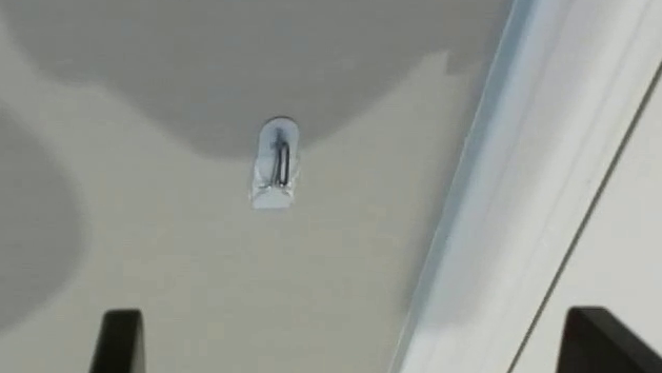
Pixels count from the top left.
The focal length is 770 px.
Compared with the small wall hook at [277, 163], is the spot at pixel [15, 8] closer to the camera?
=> Yes.
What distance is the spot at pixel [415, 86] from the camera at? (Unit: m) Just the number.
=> 0.306
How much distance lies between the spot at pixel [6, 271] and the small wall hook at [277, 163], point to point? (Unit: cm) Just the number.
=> 13.0
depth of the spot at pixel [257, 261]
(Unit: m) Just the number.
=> 0.344
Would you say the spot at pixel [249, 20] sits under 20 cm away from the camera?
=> No.
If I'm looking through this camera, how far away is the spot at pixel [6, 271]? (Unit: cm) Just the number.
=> 32.6
